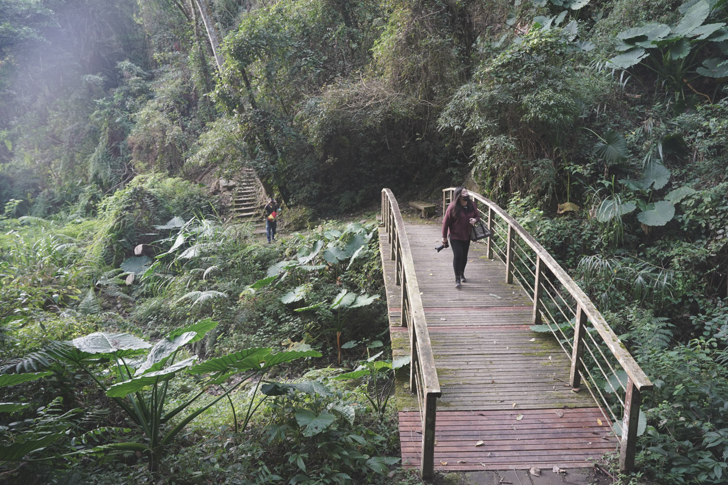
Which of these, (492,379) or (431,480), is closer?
(431,480)

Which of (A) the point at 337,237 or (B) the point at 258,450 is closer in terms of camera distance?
(B) the point at 258,450

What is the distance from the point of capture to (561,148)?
7820mm

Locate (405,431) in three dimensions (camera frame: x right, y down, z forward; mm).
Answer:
(349, 1578, 3535)

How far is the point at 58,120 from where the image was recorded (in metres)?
19.6

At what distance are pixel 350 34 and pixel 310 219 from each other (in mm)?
6051

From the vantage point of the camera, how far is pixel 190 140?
17.6 metres

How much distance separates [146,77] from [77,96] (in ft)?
10.4

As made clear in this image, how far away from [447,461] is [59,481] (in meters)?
2.83

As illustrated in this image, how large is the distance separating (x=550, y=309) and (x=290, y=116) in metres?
10.6

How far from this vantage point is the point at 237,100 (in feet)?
43.9

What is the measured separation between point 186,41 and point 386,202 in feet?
48.2

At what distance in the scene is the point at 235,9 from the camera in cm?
1836

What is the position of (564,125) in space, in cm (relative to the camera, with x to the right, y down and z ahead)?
(368, -214, 775)

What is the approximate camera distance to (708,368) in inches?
165

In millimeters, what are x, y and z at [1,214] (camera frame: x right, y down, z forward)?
(-16916, -1327, 19734)

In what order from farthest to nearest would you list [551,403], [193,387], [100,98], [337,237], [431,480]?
[100,98]
[337,237]
[193,387]
[551,403]
[431,480]

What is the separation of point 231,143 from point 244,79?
6.55ft

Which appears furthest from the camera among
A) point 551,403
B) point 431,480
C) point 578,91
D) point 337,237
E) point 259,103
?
point 259,103

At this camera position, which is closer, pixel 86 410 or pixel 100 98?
pixel 86 410

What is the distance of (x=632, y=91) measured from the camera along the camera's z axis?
27.9 feet

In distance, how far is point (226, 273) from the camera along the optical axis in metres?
10.1

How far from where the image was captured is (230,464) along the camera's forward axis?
134 inches
